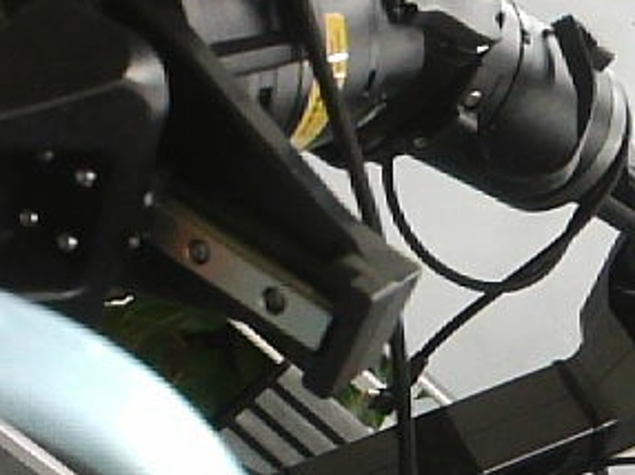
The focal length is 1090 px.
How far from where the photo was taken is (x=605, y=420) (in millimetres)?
515

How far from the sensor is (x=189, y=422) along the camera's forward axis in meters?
0.087

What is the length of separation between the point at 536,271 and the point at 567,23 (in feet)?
0.426

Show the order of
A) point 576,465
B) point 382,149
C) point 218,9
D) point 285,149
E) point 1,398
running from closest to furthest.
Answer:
1. point 1,398
2. point 285,149
3. point 218,9
4. point 382,149
5. point 576,465

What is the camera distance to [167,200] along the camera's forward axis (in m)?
0.203

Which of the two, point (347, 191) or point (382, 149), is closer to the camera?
point (382, 149)

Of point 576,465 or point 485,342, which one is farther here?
point 485,342

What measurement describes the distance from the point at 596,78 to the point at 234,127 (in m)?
0.231

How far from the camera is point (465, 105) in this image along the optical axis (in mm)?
352

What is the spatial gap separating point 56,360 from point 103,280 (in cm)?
11.7

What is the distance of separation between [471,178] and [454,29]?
0.233 feet

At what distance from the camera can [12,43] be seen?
17.4cm

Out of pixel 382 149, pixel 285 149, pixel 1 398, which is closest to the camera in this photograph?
pixel 1 398

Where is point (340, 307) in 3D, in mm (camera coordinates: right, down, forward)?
(4, 12, 192)

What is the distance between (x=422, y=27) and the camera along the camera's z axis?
1.064 feet

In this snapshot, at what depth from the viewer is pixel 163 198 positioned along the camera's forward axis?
0.666ft

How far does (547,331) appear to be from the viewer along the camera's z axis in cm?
124.5

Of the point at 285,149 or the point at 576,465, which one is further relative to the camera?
the point at 576,465

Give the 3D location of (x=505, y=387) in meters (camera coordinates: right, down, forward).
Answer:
(0.092, 0.074, 0.535)

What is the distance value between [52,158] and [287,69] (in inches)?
3.13

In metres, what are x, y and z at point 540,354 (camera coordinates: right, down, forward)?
(0.257, 0.134, 1.253)

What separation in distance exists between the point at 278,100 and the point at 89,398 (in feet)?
0.581

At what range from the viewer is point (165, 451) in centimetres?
8.3
